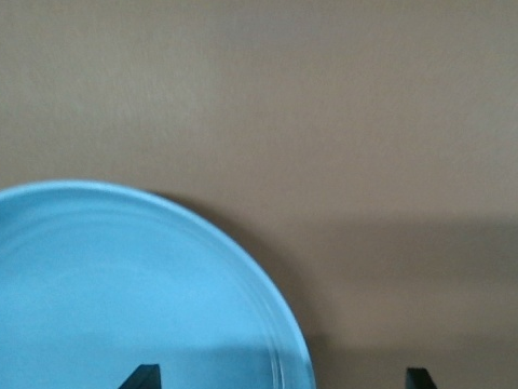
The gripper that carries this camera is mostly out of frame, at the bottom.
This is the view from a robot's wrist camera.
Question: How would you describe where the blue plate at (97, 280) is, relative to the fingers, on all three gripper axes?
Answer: 0.092 m left, 0.030 m up, 0.038 m forward.

